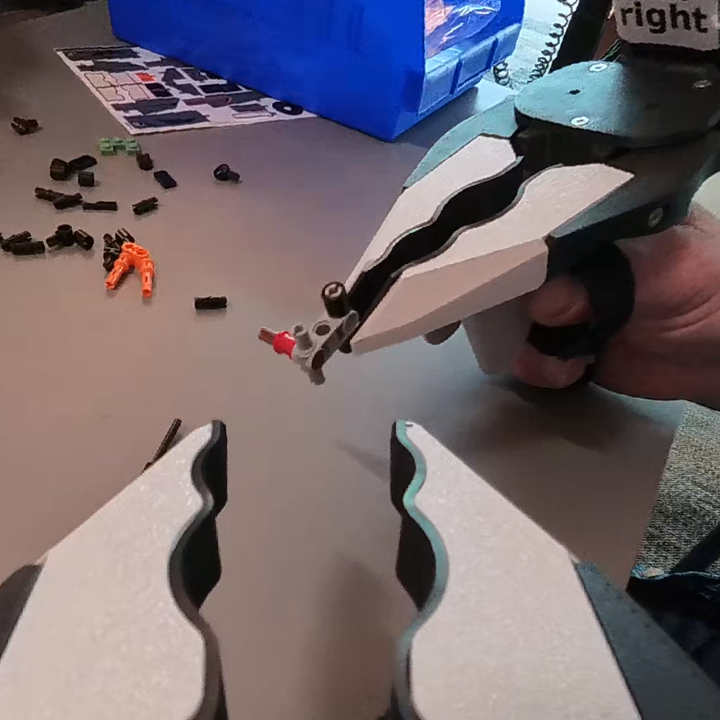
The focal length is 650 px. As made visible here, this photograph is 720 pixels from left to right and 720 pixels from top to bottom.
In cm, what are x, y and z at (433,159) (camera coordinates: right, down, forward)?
(2.5, -6.8, 26.1)

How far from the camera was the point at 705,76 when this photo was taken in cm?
25.8

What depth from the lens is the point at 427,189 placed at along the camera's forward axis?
245mm

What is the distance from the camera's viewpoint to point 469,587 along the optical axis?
0.085 meters

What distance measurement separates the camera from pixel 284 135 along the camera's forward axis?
1.667ft

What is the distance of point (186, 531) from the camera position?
94 millimetres

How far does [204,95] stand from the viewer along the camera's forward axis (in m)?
0.536

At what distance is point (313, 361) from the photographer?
0.197 meters

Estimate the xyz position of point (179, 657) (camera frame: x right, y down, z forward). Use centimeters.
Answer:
(-2.2, 3.6, 7.1)

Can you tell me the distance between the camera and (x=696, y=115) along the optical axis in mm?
239

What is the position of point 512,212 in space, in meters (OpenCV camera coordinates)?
(0.047, -0.043, 0.224)

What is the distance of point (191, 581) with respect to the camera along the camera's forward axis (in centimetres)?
9.4
